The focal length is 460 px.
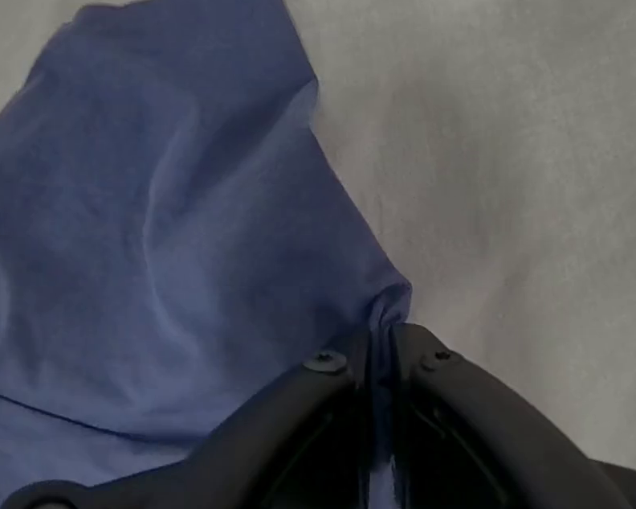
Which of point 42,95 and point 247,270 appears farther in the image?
point 42,95

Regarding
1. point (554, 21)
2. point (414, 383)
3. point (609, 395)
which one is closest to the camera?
point (414, 383)

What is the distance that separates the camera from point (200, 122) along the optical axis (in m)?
0.15

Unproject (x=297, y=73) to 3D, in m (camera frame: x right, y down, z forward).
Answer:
(-0.009, -0.066, 0.160)

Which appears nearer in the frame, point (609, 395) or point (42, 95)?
point (609, 395)

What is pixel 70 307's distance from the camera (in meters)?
0.15

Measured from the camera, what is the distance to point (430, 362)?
0.294 ft

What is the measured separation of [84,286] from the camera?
15.6cm

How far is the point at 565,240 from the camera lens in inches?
5.62

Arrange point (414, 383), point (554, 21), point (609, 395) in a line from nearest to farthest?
1. point (414, 383)
2. point (609, 395)
3. point (554, 21)

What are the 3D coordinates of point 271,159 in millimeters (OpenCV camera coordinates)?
(-16, -31, 149)

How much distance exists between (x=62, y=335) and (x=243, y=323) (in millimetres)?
73

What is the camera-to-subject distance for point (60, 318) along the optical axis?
6.08 inches

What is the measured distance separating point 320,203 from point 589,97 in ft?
0.37

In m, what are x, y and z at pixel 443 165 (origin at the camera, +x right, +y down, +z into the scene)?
(0.044, -0.030, 0.152)

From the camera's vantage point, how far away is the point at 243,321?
0.453 feet

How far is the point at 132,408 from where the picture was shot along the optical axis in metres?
0.15

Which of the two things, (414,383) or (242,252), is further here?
(242,252)

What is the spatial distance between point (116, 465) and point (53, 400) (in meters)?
0.03

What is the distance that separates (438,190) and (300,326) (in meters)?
0.07

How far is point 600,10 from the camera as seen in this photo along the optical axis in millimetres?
153

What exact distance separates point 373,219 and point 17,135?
5.85 inches

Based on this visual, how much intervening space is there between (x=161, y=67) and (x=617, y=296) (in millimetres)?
187
